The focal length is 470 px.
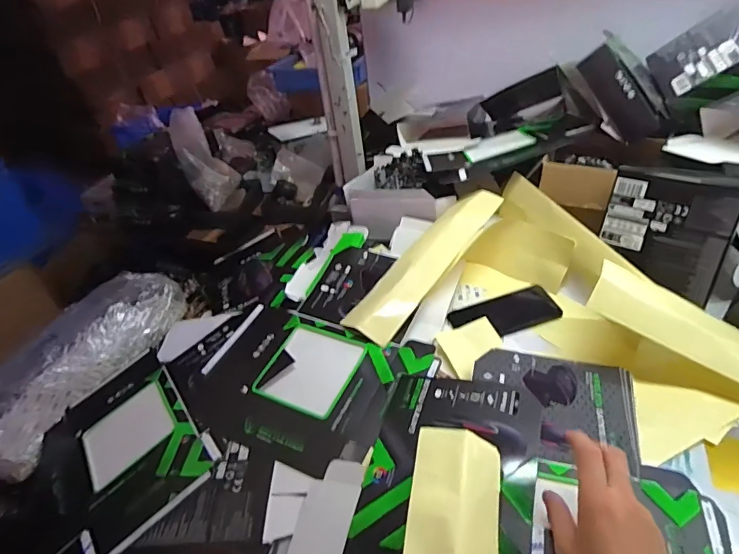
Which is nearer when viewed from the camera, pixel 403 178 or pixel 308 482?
pixel 308 482

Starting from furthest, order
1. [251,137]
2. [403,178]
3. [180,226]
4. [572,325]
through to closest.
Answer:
1. [251,137]
2. [180,226]
3. [403,178]
4. [572,325]

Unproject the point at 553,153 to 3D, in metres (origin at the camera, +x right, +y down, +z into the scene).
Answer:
(0.329, -0.221, 0.828)

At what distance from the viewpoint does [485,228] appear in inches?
30.49

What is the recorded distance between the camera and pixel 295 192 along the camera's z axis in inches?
43.48

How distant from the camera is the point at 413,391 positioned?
23.50 inches

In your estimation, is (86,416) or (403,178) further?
(403,178)

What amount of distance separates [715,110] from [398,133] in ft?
1.91

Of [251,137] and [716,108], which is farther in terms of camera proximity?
[251,137]

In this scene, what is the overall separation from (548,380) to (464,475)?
20.6 centimetres

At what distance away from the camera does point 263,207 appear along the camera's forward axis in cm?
108.5

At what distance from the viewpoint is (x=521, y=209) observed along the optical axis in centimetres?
79.2

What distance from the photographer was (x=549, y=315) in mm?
700

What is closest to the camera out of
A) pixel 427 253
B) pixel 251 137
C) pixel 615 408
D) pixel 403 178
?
pixel 615 408

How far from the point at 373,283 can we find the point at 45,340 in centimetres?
54.4

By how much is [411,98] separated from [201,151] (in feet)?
1.68

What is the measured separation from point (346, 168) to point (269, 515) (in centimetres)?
70.8

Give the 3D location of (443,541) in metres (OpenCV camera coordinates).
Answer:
(0.065, 0.230, 0.407)

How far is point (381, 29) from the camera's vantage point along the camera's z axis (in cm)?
107.1

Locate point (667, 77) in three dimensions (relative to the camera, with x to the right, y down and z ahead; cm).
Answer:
(49.7, -33.3, 77.1)

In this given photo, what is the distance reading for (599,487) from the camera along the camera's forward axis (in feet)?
1.24

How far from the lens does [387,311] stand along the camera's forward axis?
2.267 feet

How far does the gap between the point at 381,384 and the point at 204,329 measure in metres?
0.35
